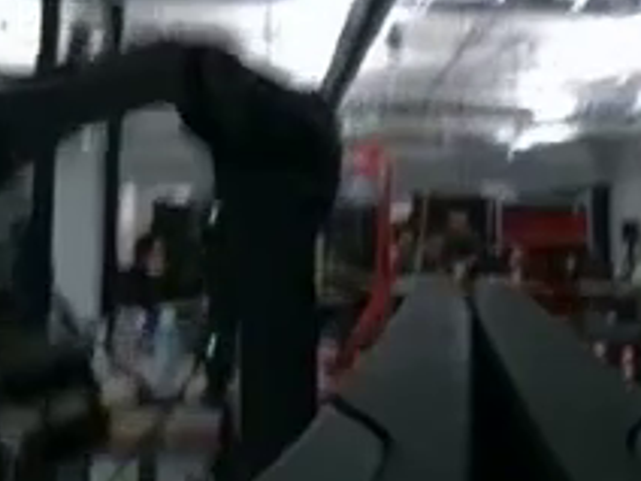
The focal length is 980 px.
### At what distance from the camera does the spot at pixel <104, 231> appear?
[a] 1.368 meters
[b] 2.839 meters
[b]

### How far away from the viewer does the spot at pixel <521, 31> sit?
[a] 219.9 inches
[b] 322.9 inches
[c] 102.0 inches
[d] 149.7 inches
[a]

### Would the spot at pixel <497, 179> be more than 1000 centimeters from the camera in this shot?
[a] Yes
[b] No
[b]

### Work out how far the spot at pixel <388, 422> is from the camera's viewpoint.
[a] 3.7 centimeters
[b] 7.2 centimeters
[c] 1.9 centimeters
[b]

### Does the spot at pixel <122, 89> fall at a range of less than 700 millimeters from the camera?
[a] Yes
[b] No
[a]

